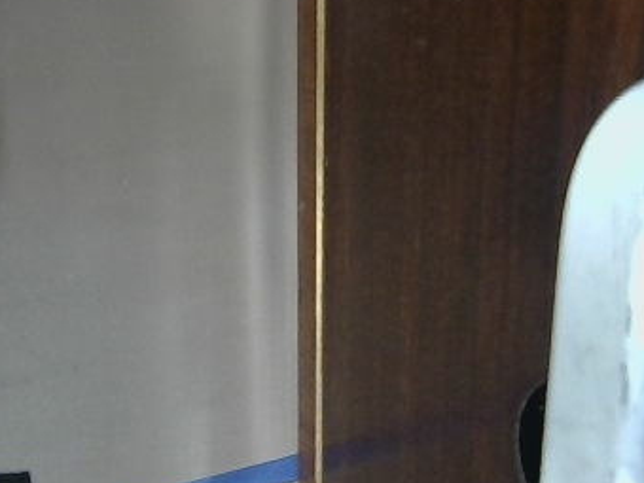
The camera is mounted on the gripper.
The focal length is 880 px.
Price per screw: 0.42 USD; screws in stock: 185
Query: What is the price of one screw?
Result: One screw costs 0.42 USD.
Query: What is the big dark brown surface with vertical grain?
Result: A wooden panel, possibly a door
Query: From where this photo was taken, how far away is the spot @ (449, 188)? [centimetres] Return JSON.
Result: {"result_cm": 20.6}
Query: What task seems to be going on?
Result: Unclear; no task is plain to see
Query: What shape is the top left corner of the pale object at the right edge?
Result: Rounded
